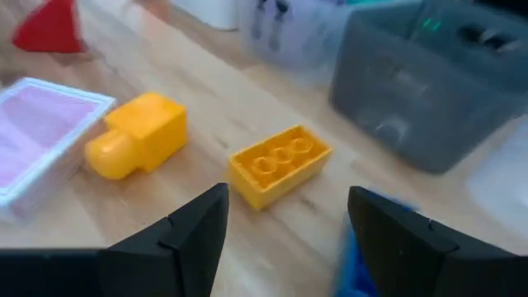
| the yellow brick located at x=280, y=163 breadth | 3.6 centimeters |
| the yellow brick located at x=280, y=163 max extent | 6.6 centimeters |
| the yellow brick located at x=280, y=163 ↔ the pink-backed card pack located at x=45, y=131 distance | 14.1 centimeters |
